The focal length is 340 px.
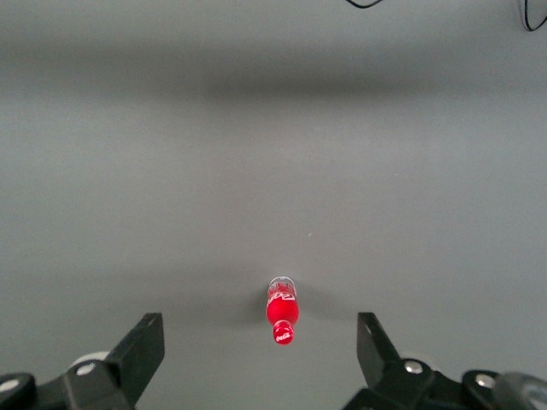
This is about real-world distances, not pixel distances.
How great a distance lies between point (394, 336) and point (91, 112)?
711 millimetres

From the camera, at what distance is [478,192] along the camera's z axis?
618 mm

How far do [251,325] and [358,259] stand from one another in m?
0.238

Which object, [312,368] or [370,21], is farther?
[312,368]

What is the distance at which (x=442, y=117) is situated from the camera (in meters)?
0.604

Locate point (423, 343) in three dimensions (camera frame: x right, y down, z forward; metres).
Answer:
(0.278, 0.272, 0.655)

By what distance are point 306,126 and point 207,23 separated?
0.245 meters

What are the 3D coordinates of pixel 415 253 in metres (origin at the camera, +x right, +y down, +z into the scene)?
(0.255, 0.094, 0.632)

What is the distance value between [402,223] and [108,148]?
0.551 metres

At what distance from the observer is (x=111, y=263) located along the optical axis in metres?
0.635

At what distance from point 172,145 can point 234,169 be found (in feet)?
0.393

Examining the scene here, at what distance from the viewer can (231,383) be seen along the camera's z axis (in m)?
0.667

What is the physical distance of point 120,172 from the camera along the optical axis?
2.022 feet

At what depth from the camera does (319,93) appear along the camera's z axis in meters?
0.602

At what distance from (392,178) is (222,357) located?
1.537 feet

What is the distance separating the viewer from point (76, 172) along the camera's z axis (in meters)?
0.616

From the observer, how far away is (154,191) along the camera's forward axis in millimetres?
620

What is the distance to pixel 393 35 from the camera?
590 mm

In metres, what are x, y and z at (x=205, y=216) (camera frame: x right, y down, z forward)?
(-0.135, 0.026, 0.626)
